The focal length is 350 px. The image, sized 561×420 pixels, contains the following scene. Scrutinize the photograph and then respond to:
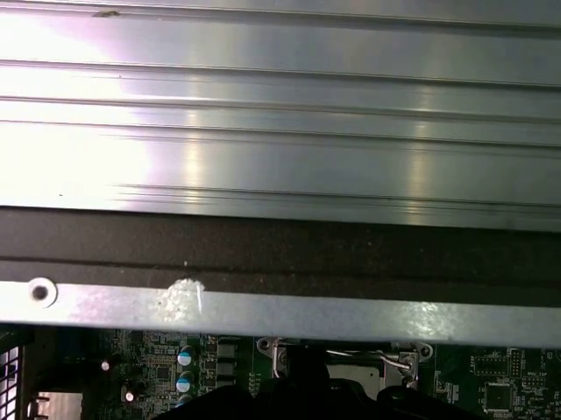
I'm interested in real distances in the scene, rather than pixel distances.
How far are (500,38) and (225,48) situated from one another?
7.13 inches

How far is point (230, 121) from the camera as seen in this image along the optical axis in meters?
0.234

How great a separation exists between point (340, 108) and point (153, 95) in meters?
0.126

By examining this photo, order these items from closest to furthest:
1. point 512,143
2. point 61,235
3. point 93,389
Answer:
point 61,235 → point 93,389 → point 512,143

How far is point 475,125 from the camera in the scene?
0.761 feet

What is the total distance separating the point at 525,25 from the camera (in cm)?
22.2

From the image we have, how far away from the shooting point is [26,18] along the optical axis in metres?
0.228

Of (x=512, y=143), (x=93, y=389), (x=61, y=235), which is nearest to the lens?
(x=61, y=235)

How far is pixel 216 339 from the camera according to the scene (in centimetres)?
20.2

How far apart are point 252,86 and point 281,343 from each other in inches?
6.48

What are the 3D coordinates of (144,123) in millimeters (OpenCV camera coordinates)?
(-91, -62, 234)

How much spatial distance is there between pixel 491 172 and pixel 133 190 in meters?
0.242

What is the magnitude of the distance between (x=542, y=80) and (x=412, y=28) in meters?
0.091

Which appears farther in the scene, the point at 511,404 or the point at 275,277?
the point at 511,404

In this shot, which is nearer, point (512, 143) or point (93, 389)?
point (93, 389)

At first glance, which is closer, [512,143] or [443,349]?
[443,349]

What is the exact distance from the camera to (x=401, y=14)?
0.732 feet

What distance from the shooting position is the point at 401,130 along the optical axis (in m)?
0.233

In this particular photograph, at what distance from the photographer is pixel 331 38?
22.8 cm

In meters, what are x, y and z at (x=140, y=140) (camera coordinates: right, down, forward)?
(-0.094, -0.051, 0.235)

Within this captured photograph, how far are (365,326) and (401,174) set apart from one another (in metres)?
0.198

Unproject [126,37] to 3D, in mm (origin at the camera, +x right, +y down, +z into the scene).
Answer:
(-102, -119, 230)

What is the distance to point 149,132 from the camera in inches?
9.24
